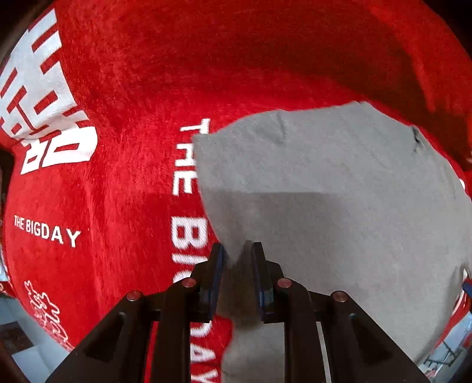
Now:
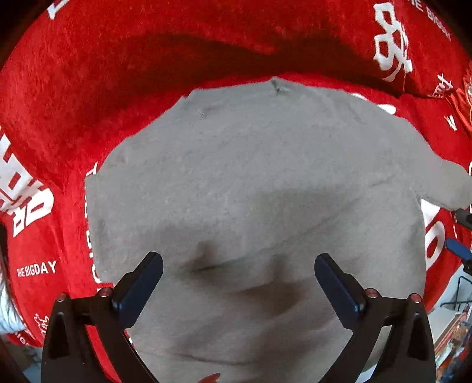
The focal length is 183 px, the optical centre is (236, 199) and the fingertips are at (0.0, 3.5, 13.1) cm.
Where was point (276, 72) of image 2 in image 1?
[416, 122]
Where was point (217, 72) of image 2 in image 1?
[392, 98]
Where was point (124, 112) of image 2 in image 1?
[286, 77]
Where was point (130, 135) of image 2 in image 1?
[285, 109]
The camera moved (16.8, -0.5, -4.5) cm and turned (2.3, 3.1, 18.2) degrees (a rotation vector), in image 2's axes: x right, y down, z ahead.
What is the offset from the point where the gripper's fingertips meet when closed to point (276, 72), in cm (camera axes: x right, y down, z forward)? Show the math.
Same point in image 1: (416, 122)
Lens distortion: too large to triangulate
Estimated depth ≈ 21.7 cm
Right of the camera ≈ 5.9 cm
Down from the camera ≈ -19.0 cm
Offset = (right, down, depth) - fingertips = (5.9, -19.0, 21.7) - (0.0, 3.5, 13.1) = (5.9, -22.5, 8.6) cm
Between the fingers? no
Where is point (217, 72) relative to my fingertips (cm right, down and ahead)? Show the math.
Same point in image 1: (392, 98)
Lens distortion: too large to triangulate
Estimated depth ≈ 20.1 cm
Right of the camera ≈ -2.6 cm
Down from the camera ≈ -17.3 cm
Offset = (right, down, depth) - fingertips = (-2.6, -17.3, 20.1) - (0.0, 3.5, 13.1) = (-2.6, -20.8, 7.0) cm
Between the fingers? no
